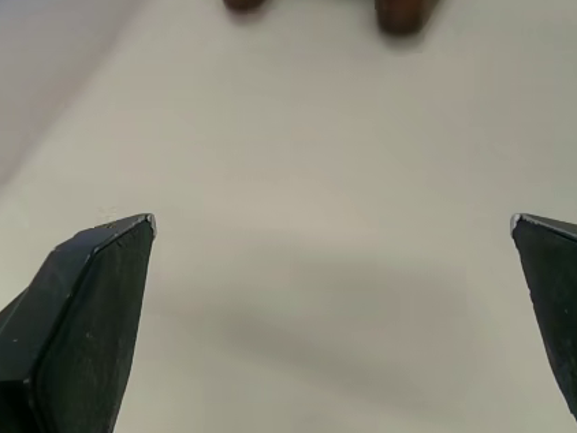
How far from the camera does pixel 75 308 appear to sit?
6.8 centimetres

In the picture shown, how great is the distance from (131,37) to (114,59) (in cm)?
1.6

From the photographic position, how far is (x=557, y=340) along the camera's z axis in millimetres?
88

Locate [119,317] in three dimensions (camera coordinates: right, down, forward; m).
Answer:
(-0.025, 0.015, 0.081)

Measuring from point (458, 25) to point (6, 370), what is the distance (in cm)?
22.6

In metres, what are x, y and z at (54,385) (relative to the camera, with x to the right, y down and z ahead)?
(-0.028, 0.020, 0.063)

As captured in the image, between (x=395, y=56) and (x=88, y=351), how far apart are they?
0.649 feet

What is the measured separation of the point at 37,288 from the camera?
70mm

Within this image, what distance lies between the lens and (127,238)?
0.289 ft

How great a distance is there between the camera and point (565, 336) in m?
0.09

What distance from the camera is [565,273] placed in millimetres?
85

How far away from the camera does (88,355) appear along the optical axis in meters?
0.07

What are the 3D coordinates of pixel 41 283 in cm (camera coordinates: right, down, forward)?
(-3.2, 0.9, 7.1)

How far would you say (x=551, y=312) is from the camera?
0.09m

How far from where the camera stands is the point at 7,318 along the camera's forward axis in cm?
6.6
